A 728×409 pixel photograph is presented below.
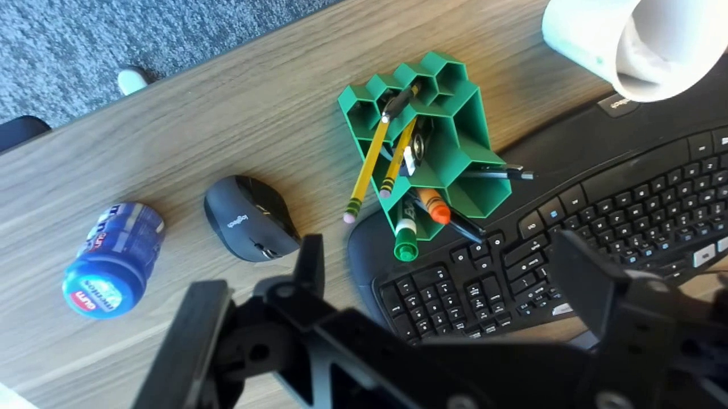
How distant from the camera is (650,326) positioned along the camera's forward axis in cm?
9.3

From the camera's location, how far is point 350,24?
34.1cm

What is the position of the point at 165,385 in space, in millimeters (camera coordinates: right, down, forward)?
(-39, 36, 83)

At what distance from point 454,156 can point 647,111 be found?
0.213 m

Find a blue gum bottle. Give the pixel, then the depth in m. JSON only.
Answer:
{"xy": [114, 255], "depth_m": 0.317}

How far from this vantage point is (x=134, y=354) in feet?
1.594

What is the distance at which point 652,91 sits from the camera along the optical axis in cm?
29.7

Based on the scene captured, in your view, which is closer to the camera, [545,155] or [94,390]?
[545,155]

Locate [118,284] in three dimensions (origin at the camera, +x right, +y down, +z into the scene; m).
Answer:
(-0.182, 0.060, 0.311)

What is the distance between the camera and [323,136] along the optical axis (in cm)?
38.6

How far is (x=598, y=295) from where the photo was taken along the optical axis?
0.131m

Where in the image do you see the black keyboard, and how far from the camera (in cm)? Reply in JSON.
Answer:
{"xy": [534, 317], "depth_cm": 48.6}

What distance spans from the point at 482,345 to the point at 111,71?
1167 mm

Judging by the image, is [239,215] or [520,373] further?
[239,215]

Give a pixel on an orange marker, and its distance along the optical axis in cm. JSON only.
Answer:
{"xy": [435, 207], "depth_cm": 31.1}

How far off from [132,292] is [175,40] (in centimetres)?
86.6

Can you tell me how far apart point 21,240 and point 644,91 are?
1.759 feet

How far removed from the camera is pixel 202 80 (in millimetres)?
343

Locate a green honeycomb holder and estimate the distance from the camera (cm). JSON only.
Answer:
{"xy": [472, 122], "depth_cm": 35.3}

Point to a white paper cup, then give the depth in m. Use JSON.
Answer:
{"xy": [585, 45], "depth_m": 0.304}

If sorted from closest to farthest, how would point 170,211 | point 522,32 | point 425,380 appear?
point 425,380 → point 522,32 → point 170,211

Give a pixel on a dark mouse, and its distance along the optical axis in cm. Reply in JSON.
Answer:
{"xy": [239, 218], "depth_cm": 37.5}

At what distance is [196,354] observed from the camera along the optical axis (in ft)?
0.297
